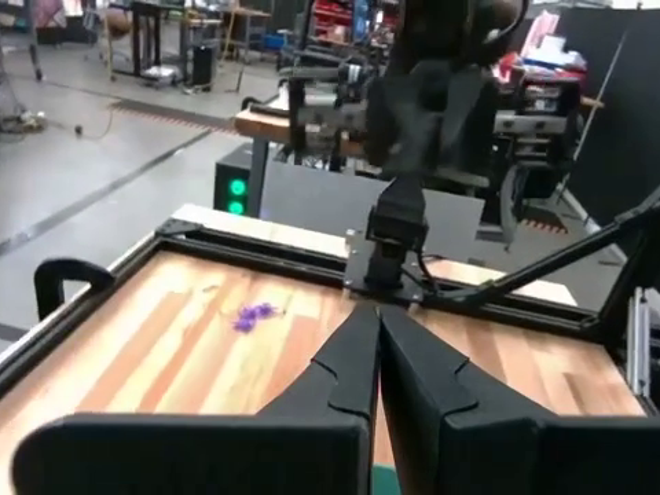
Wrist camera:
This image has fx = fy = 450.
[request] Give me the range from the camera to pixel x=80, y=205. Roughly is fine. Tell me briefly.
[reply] Roughly 270 cm.
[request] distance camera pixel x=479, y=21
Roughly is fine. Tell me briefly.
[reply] The depth is 28 cm.
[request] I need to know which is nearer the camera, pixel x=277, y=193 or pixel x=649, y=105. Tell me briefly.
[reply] It looks like pixel x=277, y=193 is nearer.
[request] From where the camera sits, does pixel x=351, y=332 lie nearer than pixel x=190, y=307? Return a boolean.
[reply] true
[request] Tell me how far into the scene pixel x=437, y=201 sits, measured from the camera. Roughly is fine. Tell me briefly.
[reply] I'd say 162 cm.
